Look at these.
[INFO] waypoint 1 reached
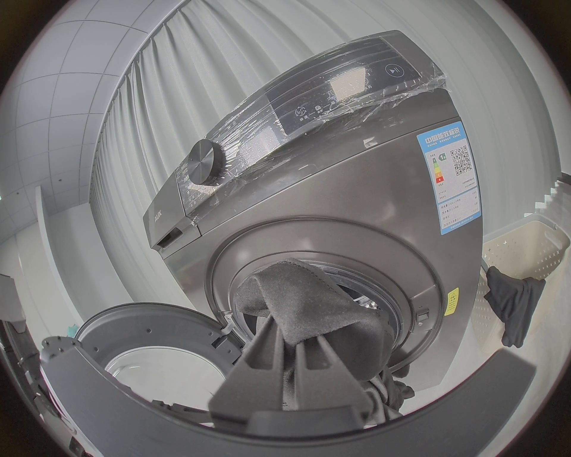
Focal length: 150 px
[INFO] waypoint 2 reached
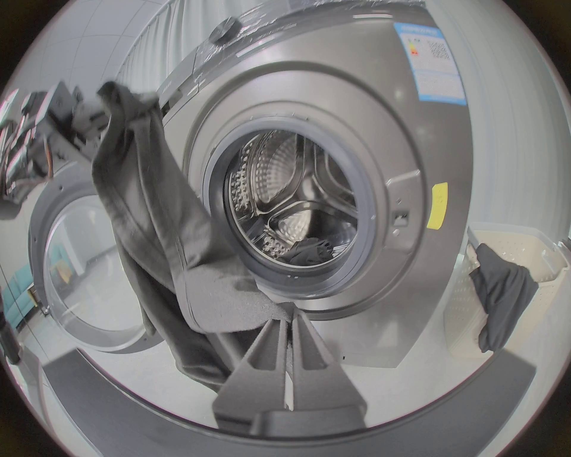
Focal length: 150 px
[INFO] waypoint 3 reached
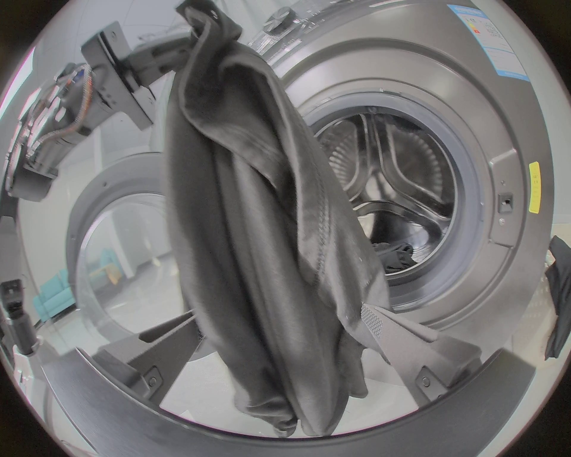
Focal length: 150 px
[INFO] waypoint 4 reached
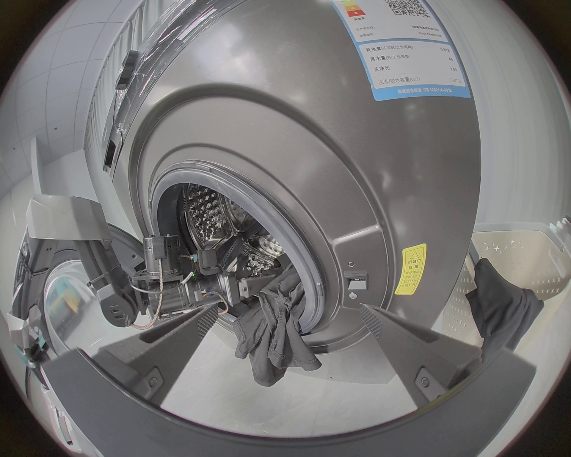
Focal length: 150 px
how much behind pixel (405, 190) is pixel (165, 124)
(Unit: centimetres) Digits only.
4.4
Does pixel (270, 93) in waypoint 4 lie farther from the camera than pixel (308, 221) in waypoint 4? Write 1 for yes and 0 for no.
0
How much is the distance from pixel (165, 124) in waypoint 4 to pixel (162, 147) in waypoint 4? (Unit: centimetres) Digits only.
3.0
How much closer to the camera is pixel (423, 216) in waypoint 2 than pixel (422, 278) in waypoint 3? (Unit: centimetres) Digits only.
3.2
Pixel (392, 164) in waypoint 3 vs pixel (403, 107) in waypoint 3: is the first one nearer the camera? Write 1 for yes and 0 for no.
0
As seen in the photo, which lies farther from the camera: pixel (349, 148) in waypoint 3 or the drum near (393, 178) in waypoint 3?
pixel (349, 148) in waypoint 3
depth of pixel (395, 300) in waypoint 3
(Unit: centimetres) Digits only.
19.8
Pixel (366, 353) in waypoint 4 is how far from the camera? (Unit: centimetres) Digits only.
18.7
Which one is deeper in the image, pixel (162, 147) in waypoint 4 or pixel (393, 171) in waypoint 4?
pixel (162, 147) in waypoint 4
